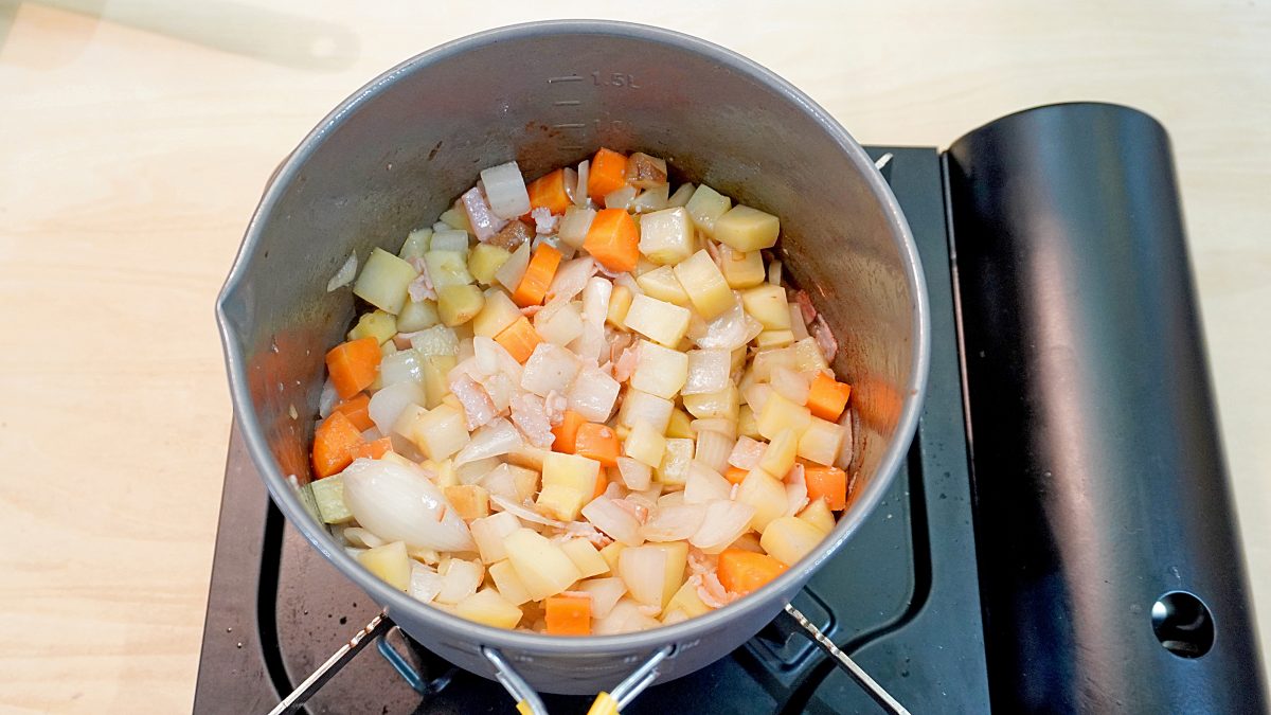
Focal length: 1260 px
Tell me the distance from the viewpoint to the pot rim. 0.249 m
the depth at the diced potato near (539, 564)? 0.314 m
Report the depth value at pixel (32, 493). 0.386 m
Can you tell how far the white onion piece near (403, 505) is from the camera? 0.320 m
